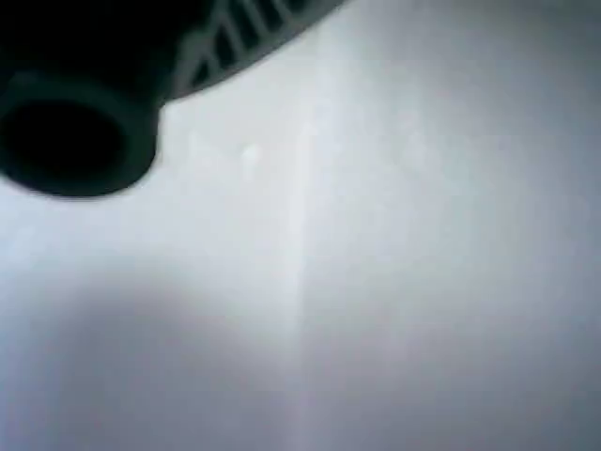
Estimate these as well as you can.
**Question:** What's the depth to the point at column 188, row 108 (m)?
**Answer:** about 0.166 metres

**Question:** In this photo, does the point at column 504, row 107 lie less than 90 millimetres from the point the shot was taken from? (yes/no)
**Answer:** no

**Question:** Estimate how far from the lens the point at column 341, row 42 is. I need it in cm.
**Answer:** about 15.7 centimetres

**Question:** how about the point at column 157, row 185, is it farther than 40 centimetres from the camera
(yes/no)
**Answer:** no

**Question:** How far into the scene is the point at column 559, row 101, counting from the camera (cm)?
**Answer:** about 16.5 centimetres

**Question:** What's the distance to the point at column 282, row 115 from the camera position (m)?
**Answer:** about 0.167 metres

